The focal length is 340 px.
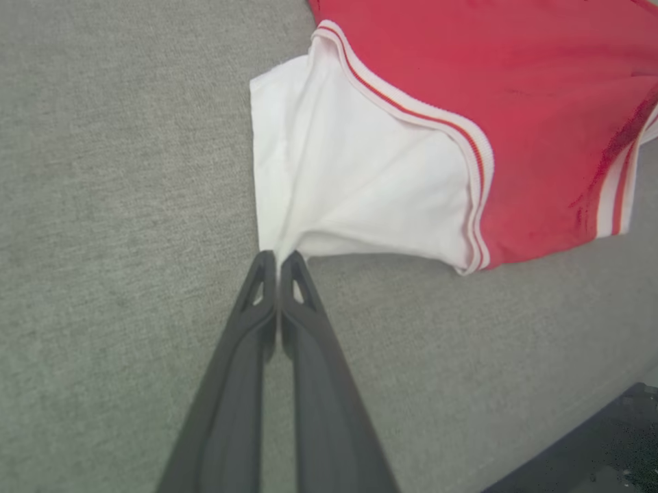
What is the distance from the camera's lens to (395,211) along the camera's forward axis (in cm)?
14.6

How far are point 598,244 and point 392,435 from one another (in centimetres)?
15.6

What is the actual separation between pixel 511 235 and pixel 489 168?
0.036m

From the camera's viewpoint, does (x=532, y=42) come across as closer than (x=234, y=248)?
No

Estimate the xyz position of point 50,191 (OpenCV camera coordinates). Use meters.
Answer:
(-0.117, -0.023, 0.126)

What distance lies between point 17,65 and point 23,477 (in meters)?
0.184

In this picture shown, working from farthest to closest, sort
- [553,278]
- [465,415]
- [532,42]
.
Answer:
[532,42]
[553,278]
[465,415]

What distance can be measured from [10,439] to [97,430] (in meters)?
0.029

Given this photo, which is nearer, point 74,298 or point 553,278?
point 74,298

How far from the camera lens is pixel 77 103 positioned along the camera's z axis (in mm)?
142

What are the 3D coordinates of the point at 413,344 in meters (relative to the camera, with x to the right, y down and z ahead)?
(0.036, 0.042, 0.151)

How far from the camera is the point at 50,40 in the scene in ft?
0.500

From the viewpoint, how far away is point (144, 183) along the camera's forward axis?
13.7cm

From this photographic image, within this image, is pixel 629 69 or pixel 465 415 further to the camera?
pixel 629 69

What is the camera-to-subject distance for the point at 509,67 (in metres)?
0.216

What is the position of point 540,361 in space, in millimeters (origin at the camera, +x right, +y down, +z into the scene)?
(98, 54, 167)

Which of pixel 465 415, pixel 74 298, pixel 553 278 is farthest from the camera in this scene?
pixel 553 278

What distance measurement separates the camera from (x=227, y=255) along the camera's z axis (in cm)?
13.7

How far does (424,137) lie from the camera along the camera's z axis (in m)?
0.162

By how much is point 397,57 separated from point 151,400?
210mm

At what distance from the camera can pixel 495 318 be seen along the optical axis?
6.52 inches

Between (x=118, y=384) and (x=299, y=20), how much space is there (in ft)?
0.695

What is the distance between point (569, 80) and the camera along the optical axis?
22.1 cm
